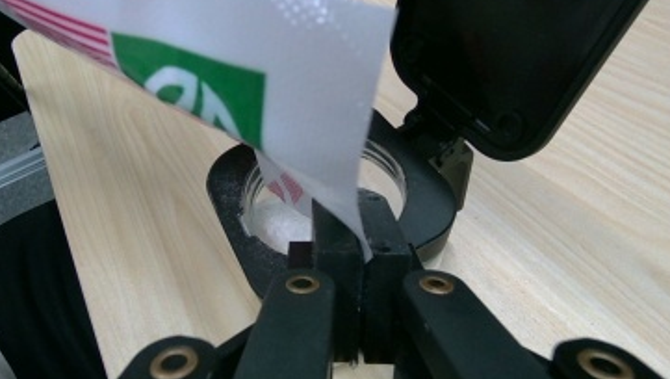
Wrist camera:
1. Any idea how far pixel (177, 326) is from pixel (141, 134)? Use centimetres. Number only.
15.2
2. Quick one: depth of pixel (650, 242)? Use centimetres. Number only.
20.9
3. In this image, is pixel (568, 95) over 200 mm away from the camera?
No.
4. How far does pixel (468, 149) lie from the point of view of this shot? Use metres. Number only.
0.157
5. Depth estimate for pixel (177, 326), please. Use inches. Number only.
7.8
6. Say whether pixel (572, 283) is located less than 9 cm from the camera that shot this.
No.
